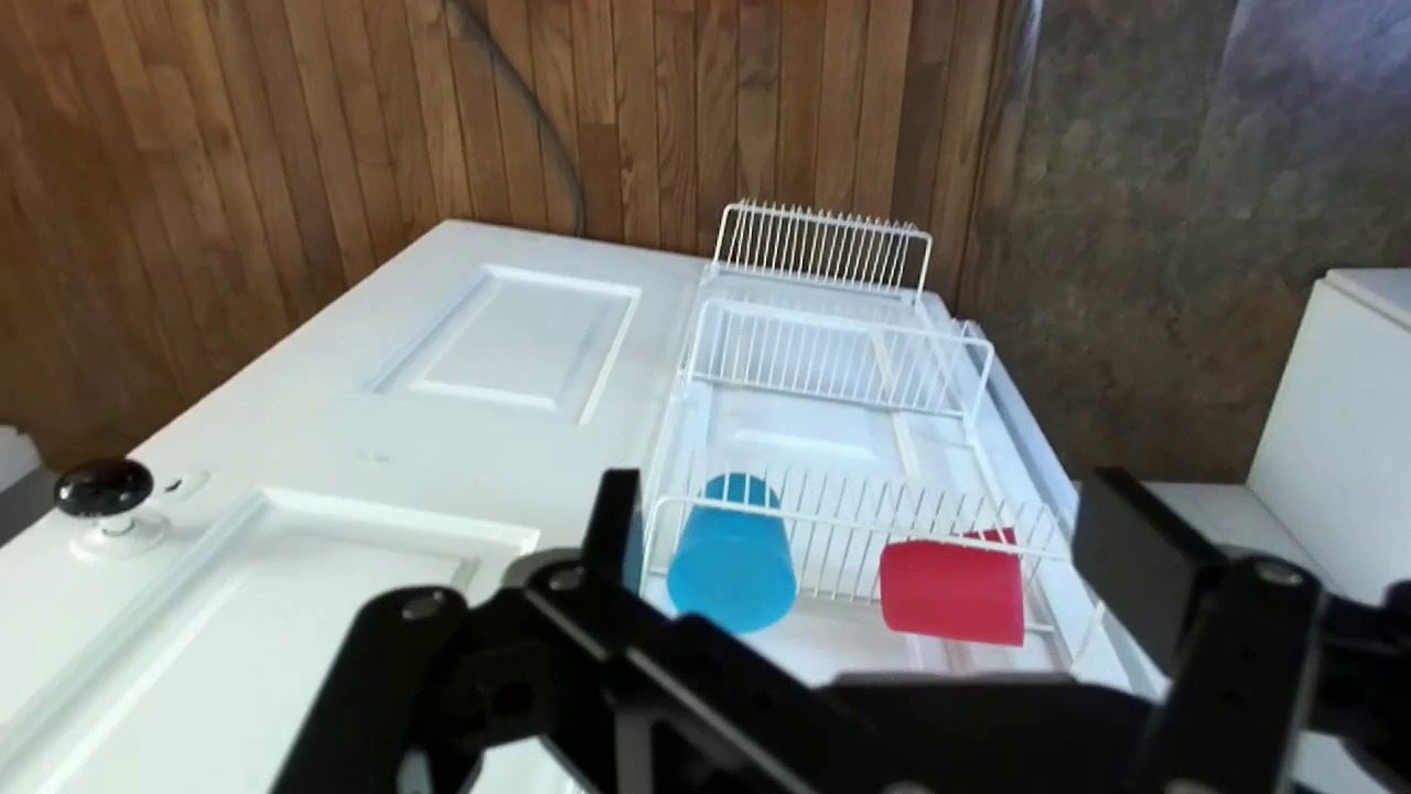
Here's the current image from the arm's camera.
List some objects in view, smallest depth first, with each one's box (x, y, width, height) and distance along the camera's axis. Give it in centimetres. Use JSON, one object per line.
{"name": "blue cup", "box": [667, 473, 130, 161], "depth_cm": 46.8}
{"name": "black door knob", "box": [54, 459, 100, 59], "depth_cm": 52.5}
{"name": "white wire rack", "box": [646, 451, 456, 216], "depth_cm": 74.6}
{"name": "white door", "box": [0, 222, 701, 572], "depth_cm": 75.9}
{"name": "white wire rack", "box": [685, 299, 309, 126], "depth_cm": 99.4}
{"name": "white wire rack", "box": [708, 200, 223, 98], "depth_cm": 122.4}

